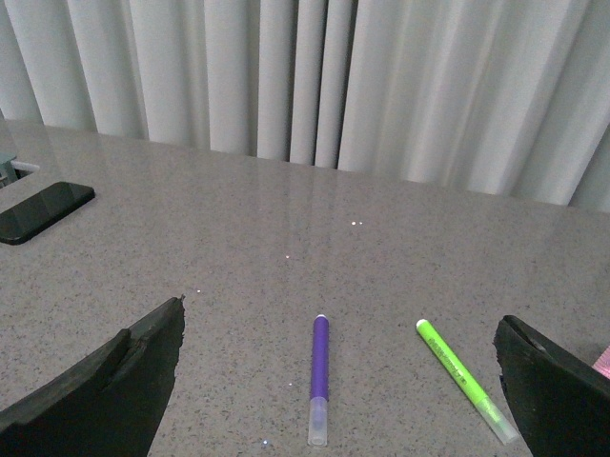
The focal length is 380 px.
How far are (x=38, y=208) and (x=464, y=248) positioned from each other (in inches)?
24.12

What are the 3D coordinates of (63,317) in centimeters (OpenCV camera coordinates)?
(-24.9, 8.6, 38.8)

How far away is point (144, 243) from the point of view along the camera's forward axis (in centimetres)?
50.5

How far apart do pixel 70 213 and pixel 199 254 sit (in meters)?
0.226

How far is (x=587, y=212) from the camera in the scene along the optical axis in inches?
25.75

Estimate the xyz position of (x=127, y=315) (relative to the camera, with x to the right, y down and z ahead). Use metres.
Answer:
(-0.186, 0.086, 0.396)

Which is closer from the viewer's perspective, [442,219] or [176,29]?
[442,219]

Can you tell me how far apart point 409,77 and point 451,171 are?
0.196 meters

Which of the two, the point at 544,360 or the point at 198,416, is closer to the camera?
the point at 544,360

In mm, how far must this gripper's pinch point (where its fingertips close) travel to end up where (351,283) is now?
365

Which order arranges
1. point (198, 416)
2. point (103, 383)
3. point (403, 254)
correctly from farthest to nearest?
1. point (403, 254)
2. point (198, 416)
3. point (103, 383)

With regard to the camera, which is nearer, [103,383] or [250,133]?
[103,383]

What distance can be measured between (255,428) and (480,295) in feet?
0.998

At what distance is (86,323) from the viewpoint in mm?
383

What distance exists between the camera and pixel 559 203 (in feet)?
2.236

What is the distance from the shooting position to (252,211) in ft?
1.926

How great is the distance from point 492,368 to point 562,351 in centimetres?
33.1

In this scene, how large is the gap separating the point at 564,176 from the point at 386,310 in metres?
0.477

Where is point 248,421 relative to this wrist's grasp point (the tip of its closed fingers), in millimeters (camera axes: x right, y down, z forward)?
(-55, 131, 206)

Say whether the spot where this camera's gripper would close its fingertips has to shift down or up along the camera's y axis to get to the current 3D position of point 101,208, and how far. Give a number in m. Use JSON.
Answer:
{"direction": "up", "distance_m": 0.059}

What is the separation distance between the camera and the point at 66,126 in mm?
843

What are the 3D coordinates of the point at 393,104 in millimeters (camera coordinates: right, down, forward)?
(156, -229, 671)

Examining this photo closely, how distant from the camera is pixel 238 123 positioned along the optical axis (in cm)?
74.1

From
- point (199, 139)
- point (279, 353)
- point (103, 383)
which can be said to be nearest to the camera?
point (103, 383)

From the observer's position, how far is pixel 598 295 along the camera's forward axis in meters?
0.467

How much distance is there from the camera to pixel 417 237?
0.554 meters

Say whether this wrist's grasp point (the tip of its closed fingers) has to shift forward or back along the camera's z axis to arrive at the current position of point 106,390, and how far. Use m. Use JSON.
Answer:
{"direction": "back", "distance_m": 0.032}
